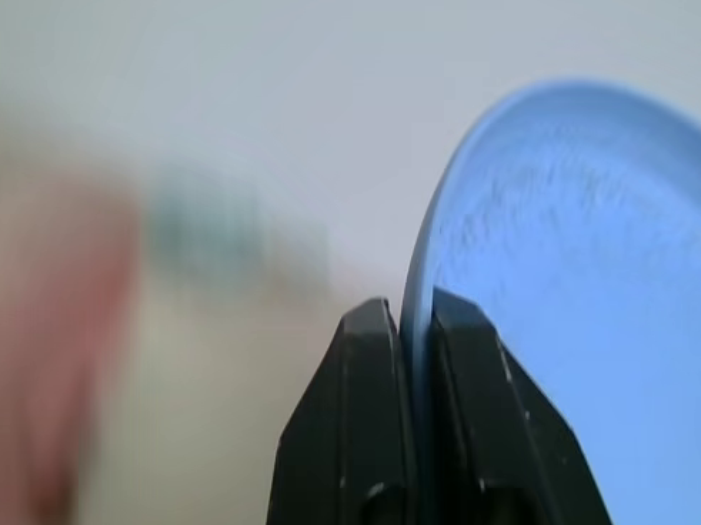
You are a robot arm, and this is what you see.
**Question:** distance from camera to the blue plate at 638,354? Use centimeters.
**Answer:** Around 14.8 cm.

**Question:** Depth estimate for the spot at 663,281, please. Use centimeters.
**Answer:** It's 16.6 cm away.

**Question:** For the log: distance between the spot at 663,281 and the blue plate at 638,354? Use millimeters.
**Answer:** About 30 mm, straight-line.

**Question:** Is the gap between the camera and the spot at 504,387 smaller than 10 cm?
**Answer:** Yes.

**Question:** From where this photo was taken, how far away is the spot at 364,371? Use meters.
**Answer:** I'd say 0.069 m.

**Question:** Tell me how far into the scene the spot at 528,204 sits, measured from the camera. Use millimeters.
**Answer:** Its depth is about 140 mm.

